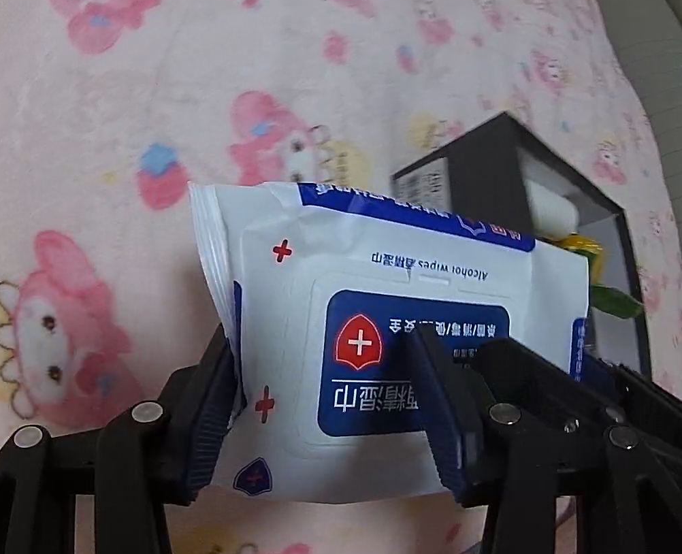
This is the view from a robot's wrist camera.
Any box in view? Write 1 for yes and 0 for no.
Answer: 1
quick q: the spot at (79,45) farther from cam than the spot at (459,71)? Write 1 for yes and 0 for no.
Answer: 0
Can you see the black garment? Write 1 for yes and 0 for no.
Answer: 0
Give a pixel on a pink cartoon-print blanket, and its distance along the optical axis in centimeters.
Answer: (86,89), 16.1 cm
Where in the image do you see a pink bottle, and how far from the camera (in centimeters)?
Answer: Not in the image.
